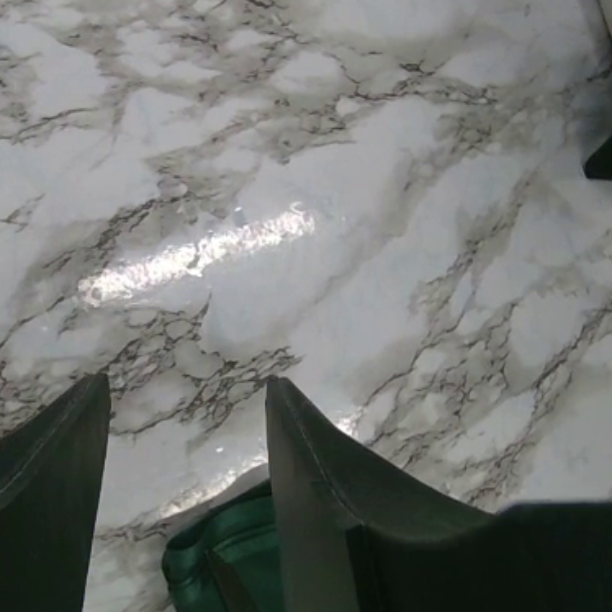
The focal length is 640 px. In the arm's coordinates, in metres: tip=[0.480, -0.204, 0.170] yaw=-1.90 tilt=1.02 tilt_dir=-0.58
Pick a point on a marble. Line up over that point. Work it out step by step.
Marble: pixel (197, 154)
Spot straight below the gripper: (75, 383)
Offset right in the picture ≈ 0.055 m
Offset up in the picture ≈ 0.109 m
Picture right, in the arm's axes = (cos(yaw), sin(yaw)) = (cos(-1.90), sin(-1.90)) = (-0.323, -0.946)
Picture up, in the arm's axes = (-sin(yaw), cos(yaw)) = (0.946, -0.323)
Move = offset right × picture right + offset up × picture up = 0.055 × (-0.323, -0.946) + 0.109 × (0.946, -0.323) = (0.085, -0.087) m
New position = tip + move = (0.480, -0.204) + (0.085, -0.087) = (0.565, -0.291) m
Length of the move = √(0.085² + (-0.087)²) = 0.122 m
Lined up to begin with (within 0.02 m)? 0.122 ≥ 0.02, so no
